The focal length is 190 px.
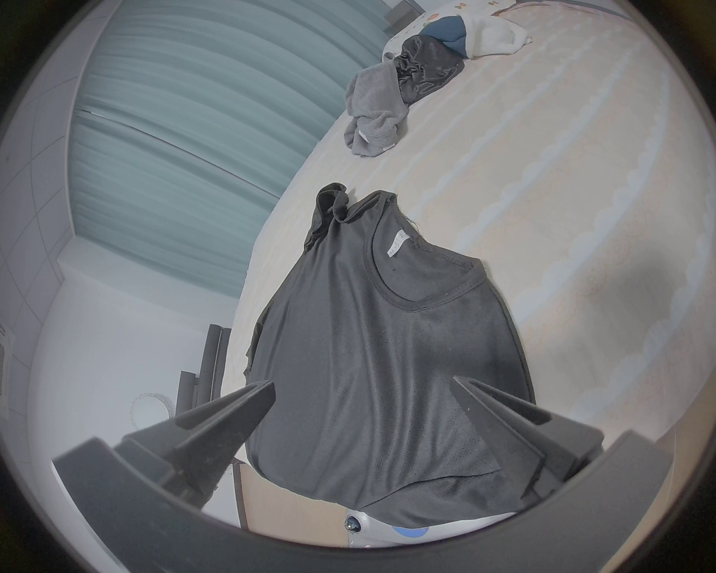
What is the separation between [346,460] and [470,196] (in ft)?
0.949

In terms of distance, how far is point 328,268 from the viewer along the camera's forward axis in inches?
11.42

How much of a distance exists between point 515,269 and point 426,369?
0.328ft

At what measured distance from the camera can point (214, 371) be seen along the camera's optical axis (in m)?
1.777

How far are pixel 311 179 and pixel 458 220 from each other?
0.667 m

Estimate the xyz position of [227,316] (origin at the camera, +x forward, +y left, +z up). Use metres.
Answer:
(2.231, 1.700, -0.381)

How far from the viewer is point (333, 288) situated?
10.56 inches

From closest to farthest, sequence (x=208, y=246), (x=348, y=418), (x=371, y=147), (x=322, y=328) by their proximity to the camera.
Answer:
1. (x=348, y=418)
2. (x=322, y=328)
3. (x=371, y=147)
4. (x=208, y=246)

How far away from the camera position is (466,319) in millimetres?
130

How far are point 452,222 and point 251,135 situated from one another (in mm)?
1607

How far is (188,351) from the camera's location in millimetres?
1812

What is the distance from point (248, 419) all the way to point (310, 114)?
5.300 feet

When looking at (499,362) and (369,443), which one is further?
(369,443)

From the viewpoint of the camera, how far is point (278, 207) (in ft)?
3.670

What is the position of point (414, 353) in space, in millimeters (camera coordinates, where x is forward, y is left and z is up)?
(153, -48, -55)

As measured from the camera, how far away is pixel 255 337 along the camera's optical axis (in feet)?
1.628

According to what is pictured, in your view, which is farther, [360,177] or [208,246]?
[208,246]

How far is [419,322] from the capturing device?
0.524ft

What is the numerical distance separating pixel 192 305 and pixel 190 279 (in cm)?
33.3

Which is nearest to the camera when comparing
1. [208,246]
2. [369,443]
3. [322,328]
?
[369,443]

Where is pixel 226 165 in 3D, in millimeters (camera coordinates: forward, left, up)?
(1169, 1013, 947)

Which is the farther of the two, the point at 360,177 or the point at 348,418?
the point at 360,177

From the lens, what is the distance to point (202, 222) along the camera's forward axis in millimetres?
1472
